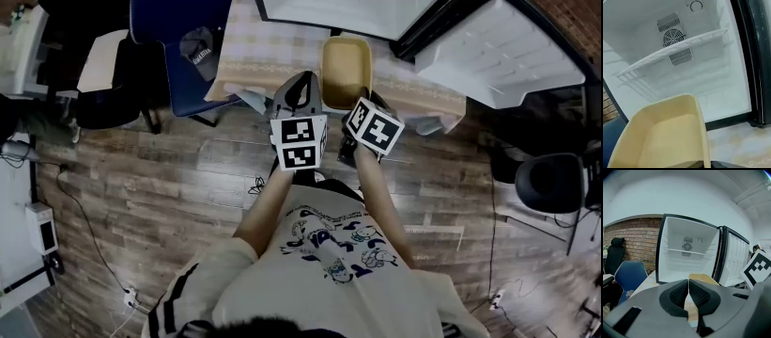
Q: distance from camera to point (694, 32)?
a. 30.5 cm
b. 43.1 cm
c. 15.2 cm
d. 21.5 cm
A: b
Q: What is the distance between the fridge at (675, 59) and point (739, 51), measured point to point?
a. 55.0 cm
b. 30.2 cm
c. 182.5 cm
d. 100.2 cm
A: b
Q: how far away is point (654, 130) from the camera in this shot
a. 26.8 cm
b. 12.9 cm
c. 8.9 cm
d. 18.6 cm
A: d
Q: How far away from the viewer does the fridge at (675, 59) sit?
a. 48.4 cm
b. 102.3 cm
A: a
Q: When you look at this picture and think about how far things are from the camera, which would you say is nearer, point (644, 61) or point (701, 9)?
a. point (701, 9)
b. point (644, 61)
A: b
